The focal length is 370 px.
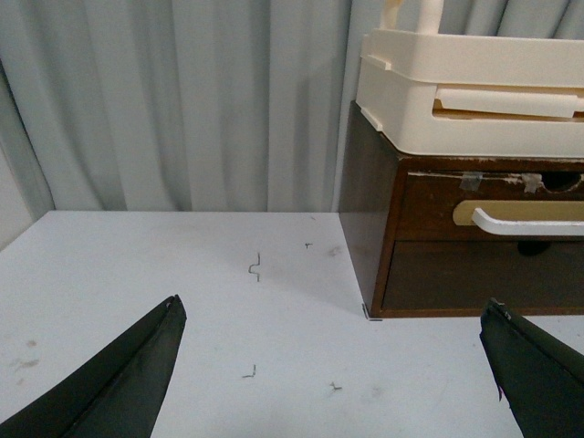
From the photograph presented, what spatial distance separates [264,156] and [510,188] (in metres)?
0.39

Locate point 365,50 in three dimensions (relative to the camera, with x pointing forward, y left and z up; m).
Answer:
(0.506, -0.103, 0.242)

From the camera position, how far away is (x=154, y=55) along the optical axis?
0.54 meters

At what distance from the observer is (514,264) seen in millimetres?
418

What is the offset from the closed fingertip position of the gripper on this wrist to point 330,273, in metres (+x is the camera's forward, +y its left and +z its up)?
(0.438, -0.049, -0.051)

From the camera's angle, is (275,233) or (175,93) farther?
(275,233)

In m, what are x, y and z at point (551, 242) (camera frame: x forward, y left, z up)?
(0.405, -0.292, -0.020)

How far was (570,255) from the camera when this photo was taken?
0.42 meters

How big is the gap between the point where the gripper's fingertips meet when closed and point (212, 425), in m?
0.30

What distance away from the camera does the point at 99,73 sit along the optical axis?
0.54m

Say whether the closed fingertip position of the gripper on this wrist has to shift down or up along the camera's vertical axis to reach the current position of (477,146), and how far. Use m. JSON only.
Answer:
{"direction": "up", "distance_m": 0.096}

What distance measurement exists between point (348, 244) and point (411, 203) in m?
0.23

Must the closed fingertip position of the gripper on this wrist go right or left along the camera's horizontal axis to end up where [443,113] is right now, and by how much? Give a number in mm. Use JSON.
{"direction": "right", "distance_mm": 133}

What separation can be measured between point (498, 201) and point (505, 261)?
8.6cm

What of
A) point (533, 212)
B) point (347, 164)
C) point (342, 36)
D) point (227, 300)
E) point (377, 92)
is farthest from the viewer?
point (347, 164)

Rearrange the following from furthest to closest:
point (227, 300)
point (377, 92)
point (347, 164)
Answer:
point (347, 164) > point (227, 300) > point (377, 92)

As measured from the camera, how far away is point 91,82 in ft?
1.84

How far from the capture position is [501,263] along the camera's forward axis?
41.6 cm

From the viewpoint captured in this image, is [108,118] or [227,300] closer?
[227,300]

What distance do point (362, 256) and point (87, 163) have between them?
0.50 meters

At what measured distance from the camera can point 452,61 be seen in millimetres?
314

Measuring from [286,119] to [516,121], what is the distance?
13.64 inches

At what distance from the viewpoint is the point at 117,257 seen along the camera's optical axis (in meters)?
0.57

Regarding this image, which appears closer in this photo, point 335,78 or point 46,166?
point 335,78

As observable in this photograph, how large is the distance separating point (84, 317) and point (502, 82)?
0.53 metres

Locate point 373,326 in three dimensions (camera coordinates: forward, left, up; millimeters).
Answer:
(446, -100, -125)

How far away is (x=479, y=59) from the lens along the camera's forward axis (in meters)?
0.31
